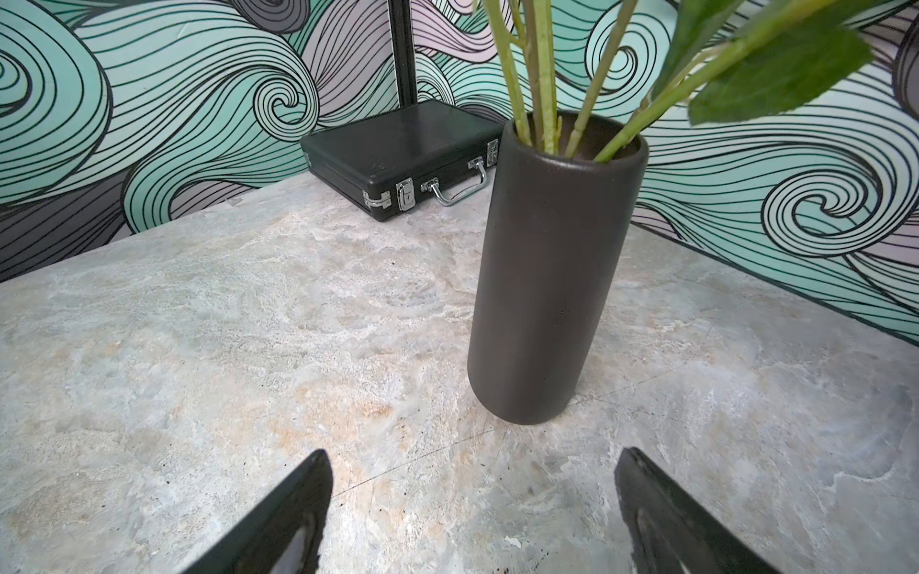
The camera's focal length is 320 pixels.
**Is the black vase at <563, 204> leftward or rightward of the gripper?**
right

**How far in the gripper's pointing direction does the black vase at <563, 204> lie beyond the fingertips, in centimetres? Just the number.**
9.0

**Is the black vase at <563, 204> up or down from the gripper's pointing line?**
up

